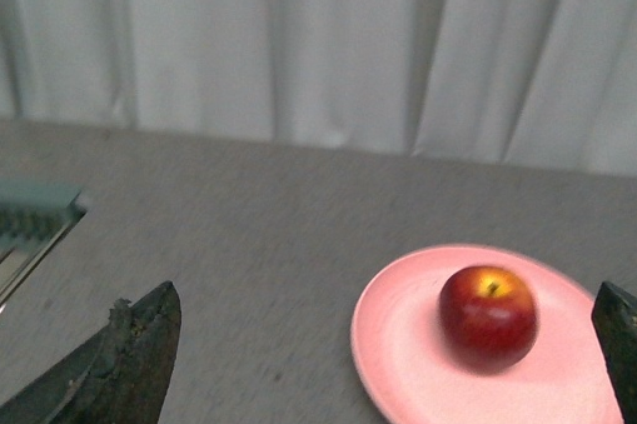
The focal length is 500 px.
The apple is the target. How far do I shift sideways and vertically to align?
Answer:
right 4.2 inches, then down 7.6 inches
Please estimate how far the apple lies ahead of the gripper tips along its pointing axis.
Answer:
8.2 inches
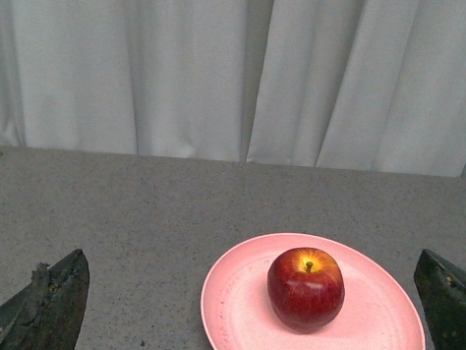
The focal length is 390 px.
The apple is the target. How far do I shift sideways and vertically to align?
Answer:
right 3.2 inches, then down 7.7 inches
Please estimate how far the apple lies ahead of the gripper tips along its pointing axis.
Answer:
8.0 inches
